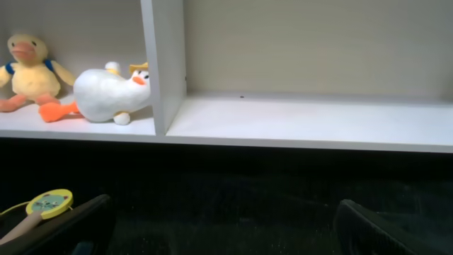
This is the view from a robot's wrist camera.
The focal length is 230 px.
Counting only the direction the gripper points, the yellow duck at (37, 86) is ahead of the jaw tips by 0.29 metres.
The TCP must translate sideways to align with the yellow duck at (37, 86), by 0.31 metres to the left.
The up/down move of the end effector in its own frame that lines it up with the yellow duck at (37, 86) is 0.04 metres down.
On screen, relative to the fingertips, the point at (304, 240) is lower.
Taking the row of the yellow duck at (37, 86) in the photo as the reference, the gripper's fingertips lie below it.
